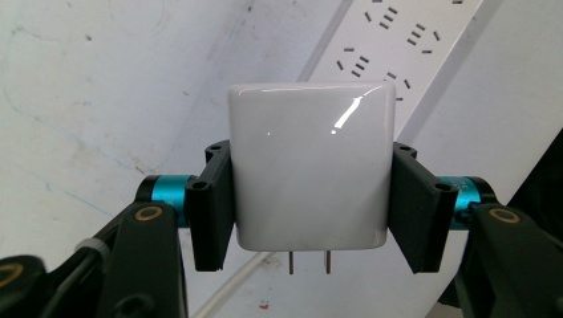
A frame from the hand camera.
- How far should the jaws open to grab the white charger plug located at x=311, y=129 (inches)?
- 1.9 in wide.
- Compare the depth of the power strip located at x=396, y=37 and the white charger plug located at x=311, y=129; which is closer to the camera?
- Closer: the white charger plug
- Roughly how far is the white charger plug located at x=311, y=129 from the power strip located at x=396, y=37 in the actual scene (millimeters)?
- About 180 mm.
